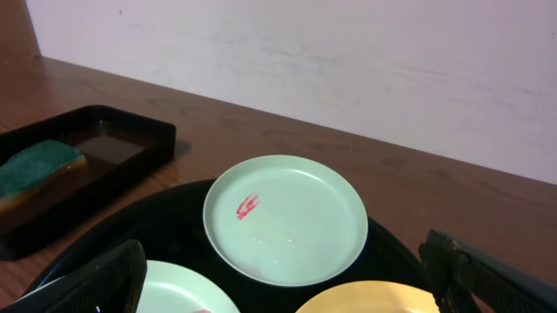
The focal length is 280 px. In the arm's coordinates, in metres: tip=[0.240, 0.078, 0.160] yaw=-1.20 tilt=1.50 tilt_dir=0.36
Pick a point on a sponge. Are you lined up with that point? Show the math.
Sponge: pixel (49, 157)
Where the gripper would land if it went straight down: below the image
Gap right in the image ≈ -0.281 m
Gap up in the image ≈ 0.248 m
Image right, in the arm's axes = (cos(yaw), sin(yaw)) = (cos(-1.20), sin(-1.20)) = (0.362, -0.932)
Image up, in the arm's axes = (-sin(yaw), cos(yaw)) = (0.932, 0.362)
Move = gap right × image right + gap up × image up = -0.281 × (0.362, -0.932) + 0.248 × (0.932, 0.362) = (0.129, 0.352) m
Goal = tip + move = (0.240, 0.078) + (0.129, 0.352) = (0.369, 0.430) m
Length of the move = √(0.129² + 0.352²) = 0.375 m
Lined up (within 0.02 m)? 0.375 ≥ 0.02, so no
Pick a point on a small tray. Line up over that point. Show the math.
Small tray: pixel (124, 142)
Where the gripper would land if it went straight down: below the image
Gap right in the image ≈ -0.234 m
Gap up in the image ≈ 0.350 m
Image right, in the arm's axes = (cos(yaw), sin(yaw)) = (cos(-1.20), sin(-1.20)) = (0.362, -0.932)
Image up, in the arm's axes = (-sin(yaw), cos(yaw)) = (0.932, 0.362)
Move = gap right × image right + gap up × image up = -0.234 × (0.362, -0.932) + 0.350 × (0.932, 0.362) = (0.241, 0.345) m
Goal = tip + move = (0.240, 0.078) + (0.241, 0.345) = (0.481, 0.423) m
Length of the move = √(0.241² + 0.345²) = 0.421 m
Lined up before the move (within 0.02 m)? 0.421 ≥ 0.02, so no
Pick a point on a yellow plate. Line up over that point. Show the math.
Yellow plate: pixel (370, 296)
Where the gripper would land if it went straight down: below the image
Gap right in the image ≈ 0.100 m
Gap up in the image ≈ 0.094 m
Image right, in the arm's axes = (cos(yaw), sin(yaw)) = (cos(-1.20), sin(-1.20)) = (0.362, -0.932)
Image up, in the arm's axes = (-sin(yaw), cos(yaw)) = (0.932, 0.362)
Move = gap right × image right + gap up × image up = 0.100 × (0.362, -0.932) + 0.094 × (0.932, 0.362) = (0.124, -0.059) m
Goal = tip + move = (0.240, 0.078) + (0.124, -0.059) = (0.364, 0.019) m
Length of the move = √(0.124² + (-0.059)²) = 0.137 m
Lined up before the move (within 0.02 m)? 0.137 ≥ 0.02, so no
